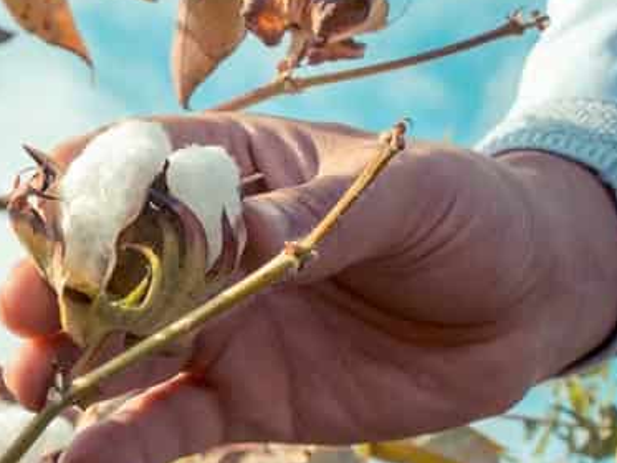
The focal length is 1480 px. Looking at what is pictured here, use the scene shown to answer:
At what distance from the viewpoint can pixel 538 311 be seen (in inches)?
29.6

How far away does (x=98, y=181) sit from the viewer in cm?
31

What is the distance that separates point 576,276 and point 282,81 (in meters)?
0.34

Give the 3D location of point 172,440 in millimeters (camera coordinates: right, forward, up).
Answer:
(-48, 529, -75)

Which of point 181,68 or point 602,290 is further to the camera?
point 602,290

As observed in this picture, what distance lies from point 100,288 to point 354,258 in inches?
8.9

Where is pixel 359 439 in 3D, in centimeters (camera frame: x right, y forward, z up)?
(2, 71, -10)

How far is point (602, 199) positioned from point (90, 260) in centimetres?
55

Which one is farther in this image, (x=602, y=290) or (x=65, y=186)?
(x=602, y=290)

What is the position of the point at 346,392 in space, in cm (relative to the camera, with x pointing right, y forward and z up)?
(2, 69, -7)

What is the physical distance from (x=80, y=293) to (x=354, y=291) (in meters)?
0.38

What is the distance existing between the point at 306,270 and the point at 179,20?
12 cm

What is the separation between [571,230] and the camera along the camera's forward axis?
0.77 meters

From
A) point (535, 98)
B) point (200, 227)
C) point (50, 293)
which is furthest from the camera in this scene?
point (535, 98)

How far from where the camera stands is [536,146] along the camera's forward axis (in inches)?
32.9

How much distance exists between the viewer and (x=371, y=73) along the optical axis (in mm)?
500

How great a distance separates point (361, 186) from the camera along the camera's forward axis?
11.5 inches

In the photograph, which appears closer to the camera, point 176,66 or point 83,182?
point 83,182

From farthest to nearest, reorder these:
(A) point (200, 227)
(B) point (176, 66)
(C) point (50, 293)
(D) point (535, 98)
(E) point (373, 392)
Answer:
(D) point (535, 98) → (E) point (373, 392) → (B) point (176, 66) → (C) point (50, 293) → (A) point (200, 227)

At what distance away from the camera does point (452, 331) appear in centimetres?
72

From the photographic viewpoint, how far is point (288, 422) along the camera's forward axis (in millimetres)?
664

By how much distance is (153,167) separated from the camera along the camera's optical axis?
1.04 feet

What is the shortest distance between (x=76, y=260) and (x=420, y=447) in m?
0.51
